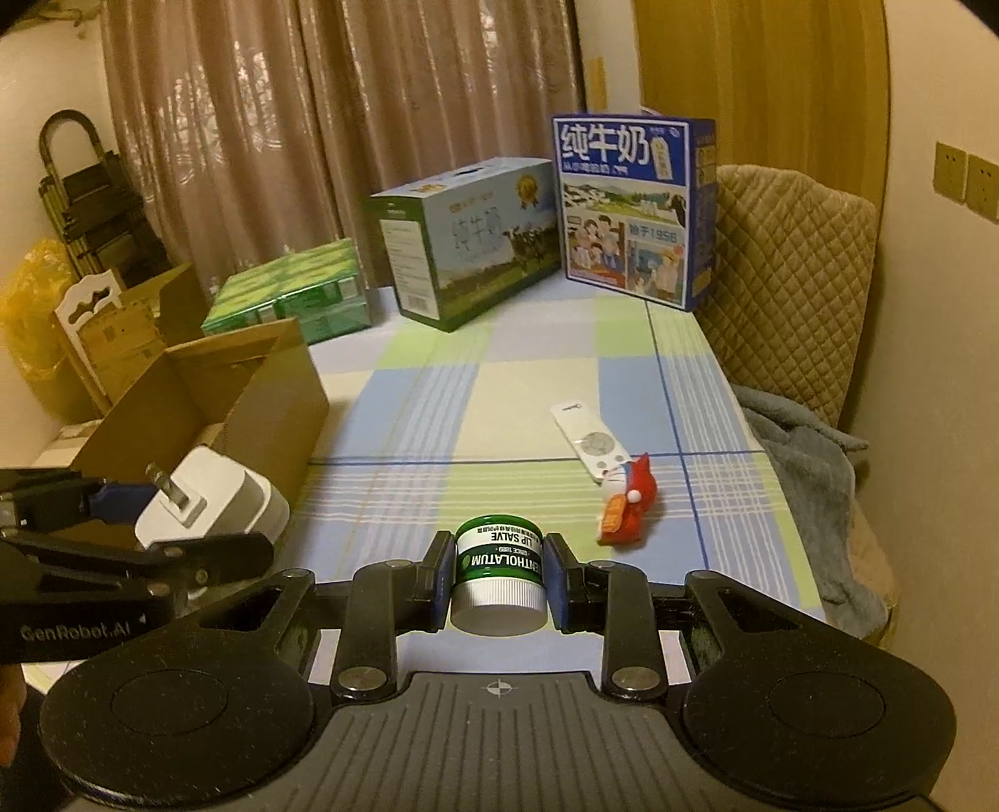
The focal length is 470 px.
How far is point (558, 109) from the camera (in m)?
1.237
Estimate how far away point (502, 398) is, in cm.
52.2
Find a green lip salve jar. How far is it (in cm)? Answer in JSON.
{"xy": [497, 596], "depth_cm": 11.5}
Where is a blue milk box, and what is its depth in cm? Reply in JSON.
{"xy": [636, 178], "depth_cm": 54.9}
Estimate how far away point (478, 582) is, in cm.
11.9
